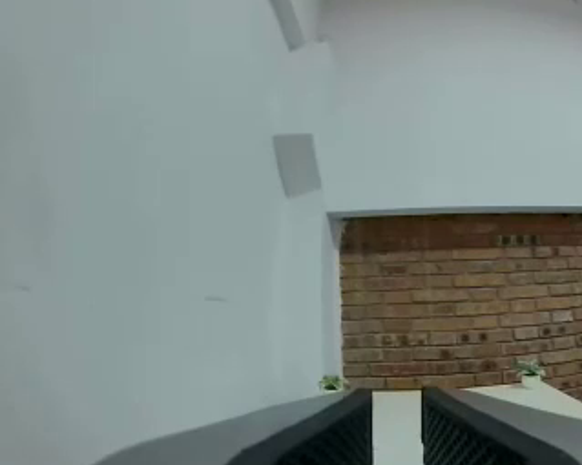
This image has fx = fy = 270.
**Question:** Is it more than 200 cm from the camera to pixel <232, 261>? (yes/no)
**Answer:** No.

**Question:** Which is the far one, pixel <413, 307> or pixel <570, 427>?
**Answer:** pixel <413, 307>

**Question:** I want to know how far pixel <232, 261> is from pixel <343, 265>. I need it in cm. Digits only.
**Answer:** 55.2

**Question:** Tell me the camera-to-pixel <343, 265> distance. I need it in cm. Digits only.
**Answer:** 114.8

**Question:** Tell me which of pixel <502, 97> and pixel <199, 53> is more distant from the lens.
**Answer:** pixel <502, 97>

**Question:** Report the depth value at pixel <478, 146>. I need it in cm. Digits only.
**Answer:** 91.2

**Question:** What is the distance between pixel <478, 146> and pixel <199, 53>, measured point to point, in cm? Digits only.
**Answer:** 101.8

